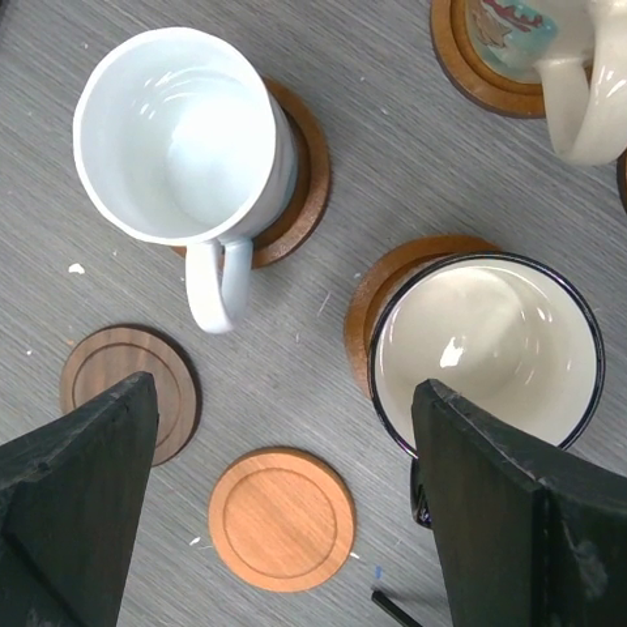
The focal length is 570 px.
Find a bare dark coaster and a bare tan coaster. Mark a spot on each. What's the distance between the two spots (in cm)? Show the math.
Bare dark coaster: pixel (101, 366), depth ≈ 34.4 cm
Bare tan coaster: pixel (281, 520), depth ≈ 33.9 cm
Gap in the image plane ≈ 14.4 cm
Depth gap = 34.4 − 33.9 = 0.5 cm
Total distance = √(gap in the image plane² + depth gap²) = √(14.4² + 0.5²) = 14.4 cm
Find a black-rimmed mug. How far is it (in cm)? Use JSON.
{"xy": [486, 345], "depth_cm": 29.9}
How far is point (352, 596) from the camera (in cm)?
34.5
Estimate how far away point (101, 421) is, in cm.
10.9
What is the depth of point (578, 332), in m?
0.217
